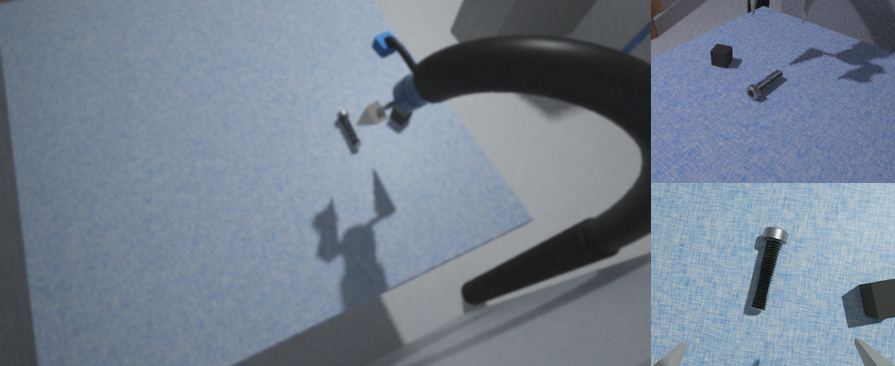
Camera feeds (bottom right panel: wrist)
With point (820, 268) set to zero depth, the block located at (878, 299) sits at -4.5 centimeters.
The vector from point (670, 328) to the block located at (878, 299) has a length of 25.4 centimeters.
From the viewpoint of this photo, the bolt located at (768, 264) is 25.5 centimeters away.
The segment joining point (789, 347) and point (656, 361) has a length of 17.2 centimeters.
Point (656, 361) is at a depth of 27.6 centimeters.
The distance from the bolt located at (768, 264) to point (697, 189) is 14.6 centimeters.
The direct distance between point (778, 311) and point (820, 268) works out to 7.6 centimeters.
